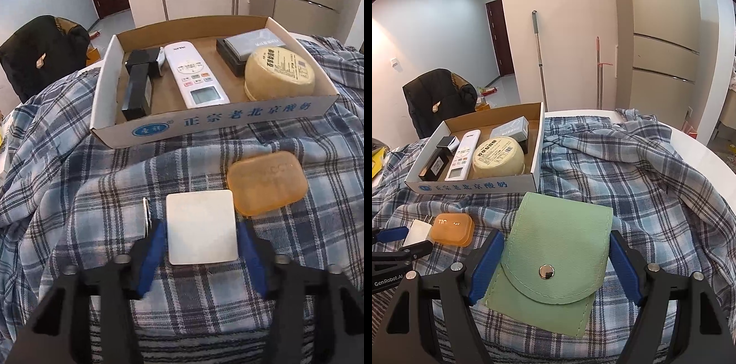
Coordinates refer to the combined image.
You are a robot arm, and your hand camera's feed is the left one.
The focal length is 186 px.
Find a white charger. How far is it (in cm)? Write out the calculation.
Pixel: (200, 226)
Endpoints: (198, 191), (204, 264)
Span in pixels = sqrt((204 - 198)^2 + (264 - 191)^2) = 73 px
Actual span: about 4.7 cm
Depth = focal length * actual span / span in pixels = 186 * 4.7 / 73 = 12.0 cm
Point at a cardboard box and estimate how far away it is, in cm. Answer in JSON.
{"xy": [211, 119], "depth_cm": 15.1}
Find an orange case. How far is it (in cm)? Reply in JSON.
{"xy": [267, 181], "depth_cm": 13.0}
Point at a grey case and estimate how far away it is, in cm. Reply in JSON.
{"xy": [250, 42], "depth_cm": 17.5}
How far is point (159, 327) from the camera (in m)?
0.102
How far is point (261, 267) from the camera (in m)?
0.072
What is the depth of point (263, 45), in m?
0.170
